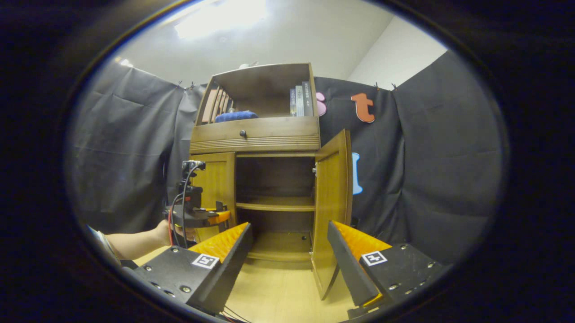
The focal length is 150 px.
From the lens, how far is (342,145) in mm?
234

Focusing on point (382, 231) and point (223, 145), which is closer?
point (223, 145)

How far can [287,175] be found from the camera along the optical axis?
0.868m

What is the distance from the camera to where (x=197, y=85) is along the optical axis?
85.7 cm

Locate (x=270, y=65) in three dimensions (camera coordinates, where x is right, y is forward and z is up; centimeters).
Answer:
(-9.4, 60.2, 61.2)

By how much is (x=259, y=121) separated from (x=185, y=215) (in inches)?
17.47

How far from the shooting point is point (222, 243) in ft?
0.318

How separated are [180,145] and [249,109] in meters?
0.567

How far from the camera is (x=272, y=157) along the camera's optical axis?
52.7cm

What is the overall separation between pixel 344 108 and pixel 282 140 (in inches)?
27.78

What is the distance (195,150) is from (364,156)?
96.4 cm

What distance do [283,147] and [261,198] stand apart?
0.362 meters

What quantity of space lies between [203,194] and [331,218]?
0.486m

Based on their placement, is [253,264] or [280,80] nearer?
[253,264]

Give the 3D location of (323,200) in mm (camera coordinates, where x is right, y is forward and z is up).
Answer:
(98, 378, -111)

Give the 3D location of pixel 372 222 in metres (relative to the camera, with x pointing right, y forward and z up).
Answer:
(0.604, 0.831, -0.465)

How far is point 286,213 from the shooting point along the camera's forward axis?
0.857 meters

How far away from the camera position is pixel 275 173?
2.863ft

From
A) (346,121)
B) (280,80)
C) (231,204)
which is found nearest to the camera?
(231,204)

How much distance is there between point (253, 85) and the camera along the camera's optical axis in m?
0.776

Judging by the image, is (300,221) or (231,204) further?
(300,221)

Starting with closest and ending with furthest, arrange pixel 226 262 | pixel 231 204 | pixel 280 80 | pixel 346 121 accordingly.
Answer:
pixel 226 262
pixel 231 204
pixel 280 80
pixel 346 121

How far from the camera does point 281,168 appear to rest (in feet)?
2.856
